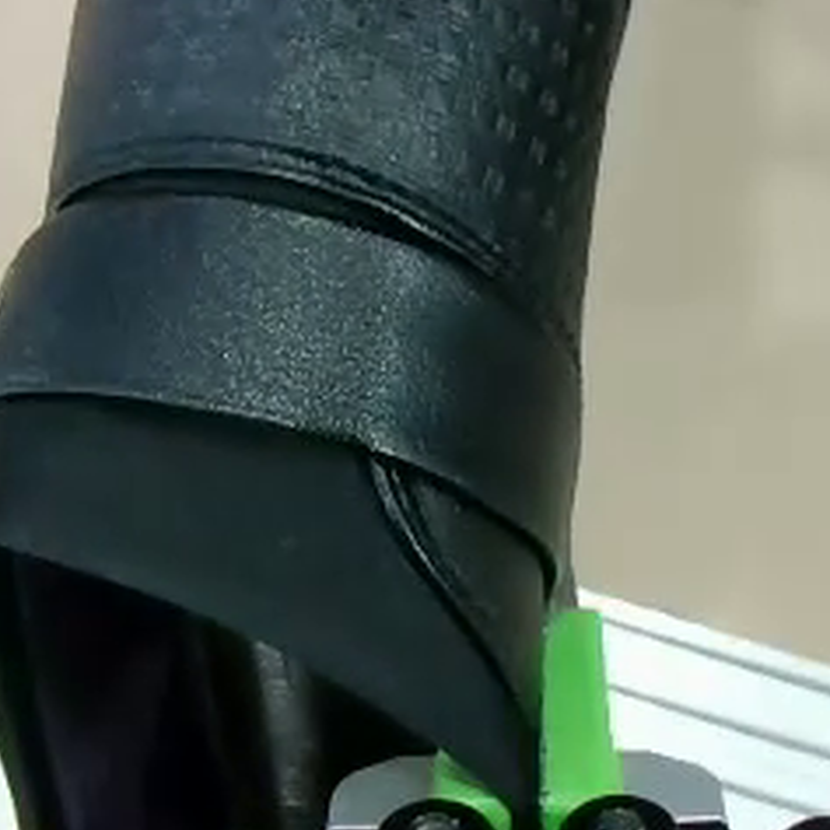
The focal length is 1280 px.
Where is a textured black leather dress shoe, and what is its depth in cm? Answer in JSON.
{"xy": [250, 516], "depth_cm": 11.0}
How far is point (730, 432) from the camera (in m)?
0.39
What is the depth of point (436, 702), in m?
0.11
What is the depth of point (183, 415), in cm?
11.2
